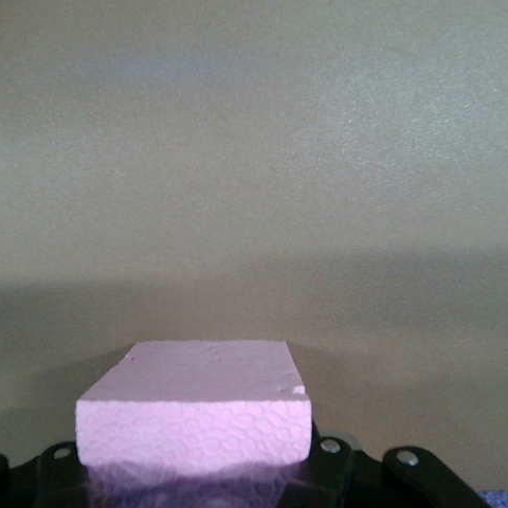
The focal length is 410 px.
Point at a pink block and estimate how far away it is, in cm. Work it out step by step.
Location: (193, 407)
Opposite edges: (76, 408), (310, 408)
Span in the image = 310 - 76 = 234 px
Physical span ≈ 6.0 cm
Distance from the camera = focal length · physical span / span in the image = 410 · 6.0 / 234 = 10.5 cm
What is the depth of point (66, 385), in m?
0.169
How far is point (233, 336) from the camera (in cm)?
16.8
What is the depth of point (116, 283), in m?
0.165
